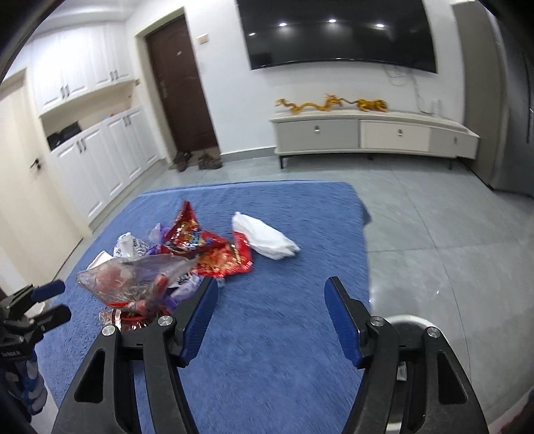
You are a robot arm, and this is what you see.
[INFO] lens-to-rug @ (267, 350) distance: 7 in
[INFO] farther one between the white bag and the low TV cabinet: the low TV cabinet
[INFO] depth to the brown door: 78 in
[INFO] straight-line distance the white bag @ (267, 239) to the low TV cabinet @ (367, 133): 55 in
